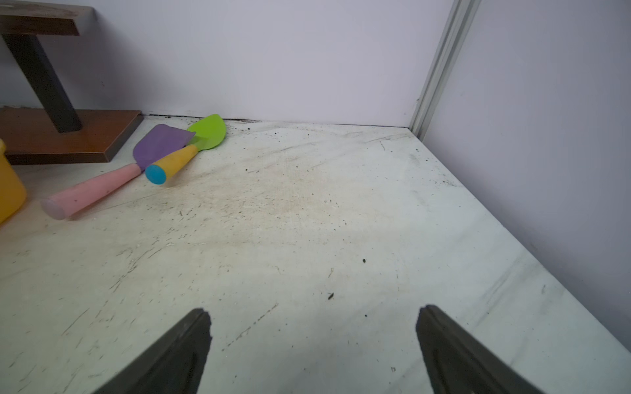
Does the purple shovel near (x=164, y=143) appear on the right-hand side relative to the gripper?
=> no
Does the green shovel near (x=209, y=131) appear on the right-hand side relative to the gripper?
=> no
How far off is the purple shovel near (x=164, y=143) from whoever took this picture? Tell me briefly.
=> About 14.3 inches.
